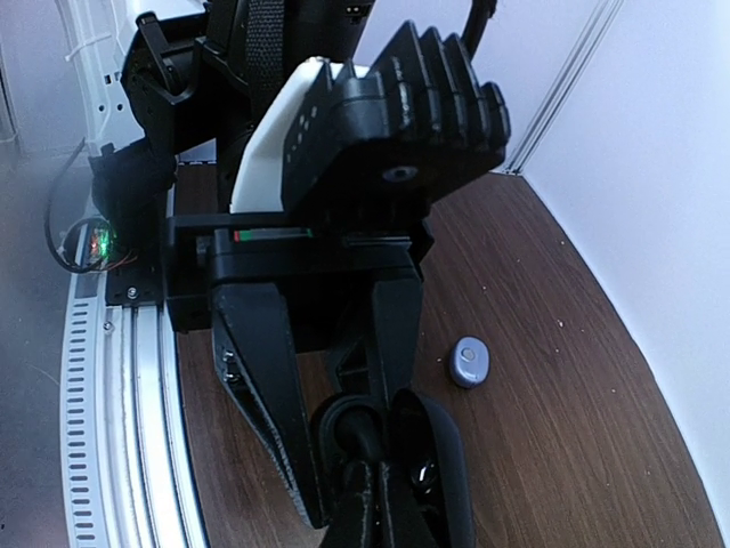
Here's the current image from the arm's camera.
<question>Estimate depth: the point at column 501, row 337. Report lengths in centimeters.</question>
<answer>49.7</answer>
<question>From where this photo was taken, how far away is the point at column 387, row 494 (centimeters)?</question>
<answer>7.3</answer>
<question>In three-dimensional space, how far apart are the point at column 317, row 443 and the point at column 520, row 152 (centimeters)?</question>
<answer>87.8</answer>
<question>Taking depth into account, what's the distance between the point at column 501, row 337 and the point at column 387, row 494 (centimeters)?</question>
<answer>45.9</answer>
